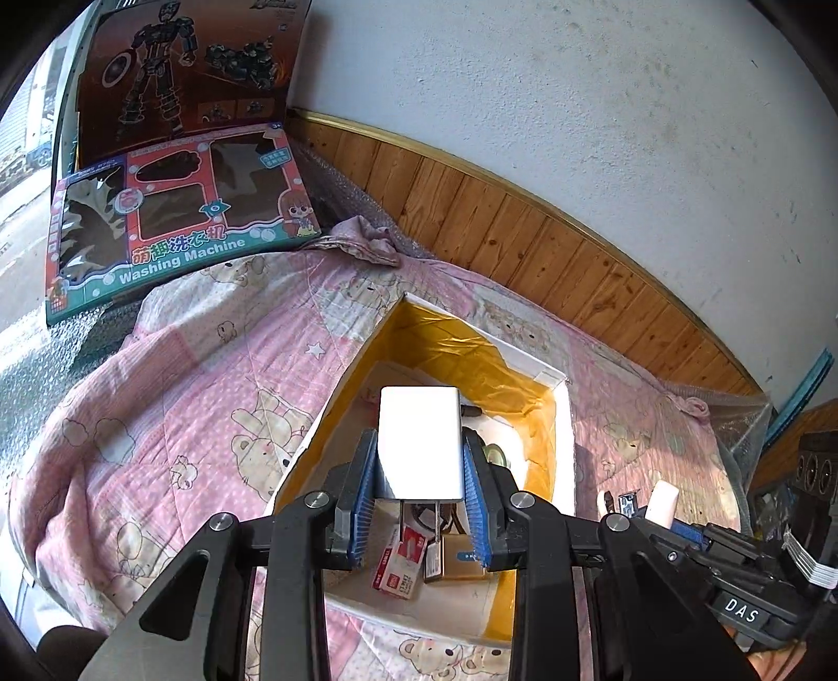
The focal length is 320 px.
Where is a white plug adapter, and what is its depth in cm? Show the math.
Position in the image: (419, 445)
Endpoints: (376, 445), (461, 445)
Span in the image = 461 - 376 = 85 px
True span ≈ 3.0 cm
Distance = focal length · true span / span in the image = 320 · 3.0 / 85 = 11.3 cm
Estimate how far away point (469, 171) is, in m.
0.555
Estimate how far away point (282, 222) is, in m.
0.462
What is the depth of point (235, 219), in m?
0.417
